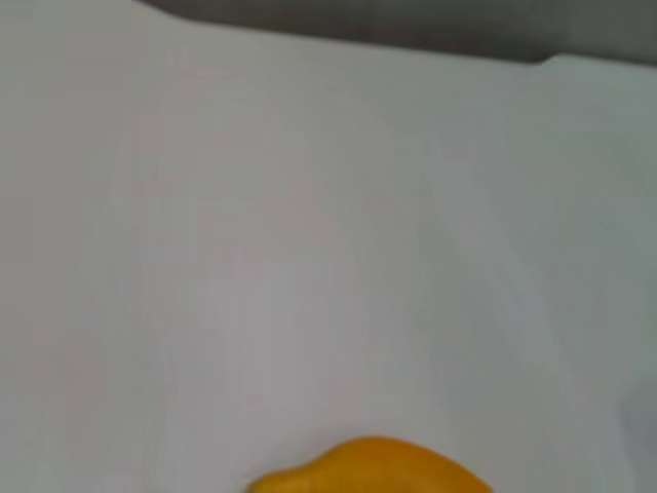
Prompt: From the camera's viewpoint, is the spot at pixel 15,151 closer in than the spot at pixel 396,68?
(A) No
(B) Yes
Response: B

Prompt: What is the depth value of the spot at pixel 545,262?
(A) 1601 mm
(B) 765 mm
(C) 365 mm
Response: C

Prompt: Judge whether the spot at pixel 563,464 lies more than 400 mm away from the camera.
(A) Yes
(B) No
Response: B

Prompt: how far away is the spot at pixel 640,344 from the camera in this shot
(A) 719 mm
(B) 344 mm
(C) 1504 mm
(D) 3148 mm
Response: B

Prompt: How far does the spot at pixel 573,403 lie from the point of view of this shot?
(A) 594 mm
(B) 159 mm
(C) 307 mm
Response: C

Prompt: Distance between the spot at pixel 573,403 and the spot at pixel 545,262 please
(A) 89 mm
(B) 43 mm
Response: A

Prompt: Find the distance between the spot at pixel 225,302 and the camera.
(A) 520 mm
(B) 298 mm
Response: B

